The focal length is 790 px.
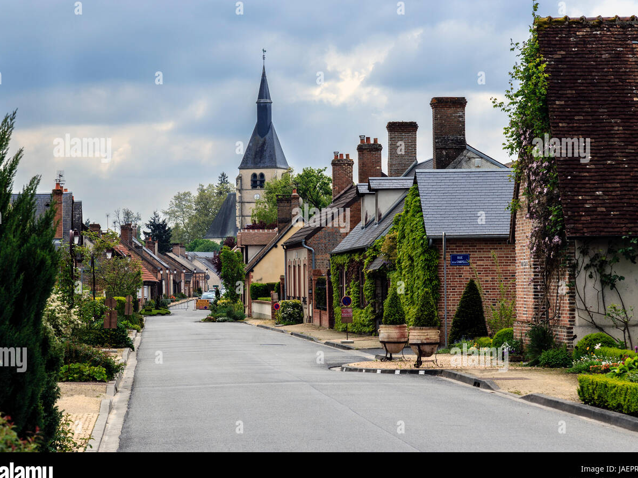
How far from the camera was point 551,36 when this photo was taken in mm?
18904

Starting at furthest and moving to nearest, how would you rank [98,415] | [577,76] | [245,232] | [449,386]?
[245,232]
[577,76]
[449,386]
[98,415]

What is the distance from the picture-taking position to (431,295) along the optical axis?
23624 millimetres

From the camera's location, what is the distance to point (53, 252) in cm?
711

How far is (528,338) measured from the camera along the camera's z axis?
18.2 metres

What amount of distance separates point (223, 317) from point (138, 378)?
36999mm

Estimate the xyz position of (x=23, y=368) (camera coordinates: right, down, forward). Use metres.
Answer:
(-2.48, 1.09, 6.66)

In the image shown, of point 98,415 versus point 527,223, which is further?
point 527,223

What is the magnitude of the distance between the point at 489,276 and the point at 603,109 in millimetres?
7599

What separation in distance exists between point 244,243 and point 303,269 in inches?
700

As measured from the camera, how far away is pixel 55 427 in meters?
7.65

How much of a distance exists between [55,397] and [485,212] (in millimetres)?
19132

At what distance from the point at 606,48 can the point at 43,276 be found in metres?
16.0

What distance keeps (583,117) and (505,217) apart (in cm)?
723

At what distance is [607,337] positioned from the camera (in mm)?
16303

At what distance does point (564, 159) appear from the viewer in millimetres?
17341

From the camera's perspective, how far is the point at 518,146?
19.2m

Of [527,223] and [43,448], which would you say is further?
[527,223]

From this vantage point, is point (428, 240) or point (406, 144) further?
point (406, 144)

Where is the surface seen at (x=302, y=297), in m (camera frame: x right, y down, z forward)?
(-0.95, 3.33, 45.20)

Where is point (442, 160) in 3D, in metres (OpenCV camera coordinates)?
(5.12, -3.24, 32.82)

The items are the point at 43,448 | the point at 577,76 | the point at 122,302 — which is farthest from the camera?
the point at 122,302

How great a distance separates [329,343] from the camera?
29.1 m
